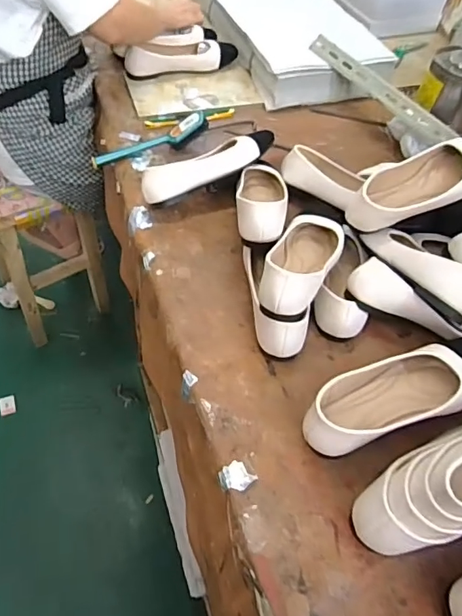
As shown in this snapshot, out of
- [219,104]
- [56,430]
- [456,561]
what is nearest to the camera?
[456,561]

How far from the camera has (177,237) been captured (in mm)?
738

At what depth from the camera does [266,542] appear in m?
0.506

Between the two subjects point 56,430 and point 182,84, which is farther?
point 56,430

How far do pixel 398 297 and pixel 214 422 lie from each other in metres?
0.278

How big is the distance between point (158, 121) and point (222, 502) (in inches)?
26.52

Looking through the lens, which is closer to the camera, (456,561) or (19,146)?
(456,561)

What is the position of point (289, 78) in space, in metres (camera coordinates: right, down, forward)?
(0.106, -0.433, 0.893)

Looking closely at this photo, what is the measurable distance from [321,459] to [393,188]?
418 mm

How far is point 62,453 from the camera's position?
119.2 cm

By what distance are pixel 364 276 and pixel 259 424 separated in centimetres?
24.6

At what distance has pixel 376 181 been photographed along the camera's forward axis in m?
0.757

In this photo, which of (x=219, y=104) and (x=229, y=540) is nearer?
(x=229, y=540)

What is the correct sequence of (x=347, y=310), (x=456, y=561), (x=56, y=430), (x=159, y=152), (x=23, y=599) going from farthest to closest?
(x=56, y=430) → (x=23, y=599) → (x=159, y=152) → (x=347, y=310) → (x=456, y=561)

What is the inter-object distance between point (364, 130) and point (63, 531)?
109.2cm

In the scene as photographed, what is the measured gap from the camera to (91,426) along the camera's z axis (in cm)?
124.4

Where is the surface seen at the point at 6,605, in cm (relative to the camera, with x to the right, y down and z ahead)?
(-48.9, 64.1, 101.0)

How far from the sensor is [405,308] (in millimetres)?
622

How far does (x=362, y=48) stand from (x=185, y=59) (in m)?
0.377

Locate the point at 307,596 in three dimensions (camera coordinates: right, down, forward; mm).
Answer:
(70, 277, 484)

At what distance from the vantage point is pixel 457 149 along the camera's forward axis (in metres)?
0.709

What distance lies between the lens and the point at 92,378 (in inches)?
52.17

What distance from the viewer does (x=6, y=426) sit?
47.64 inches
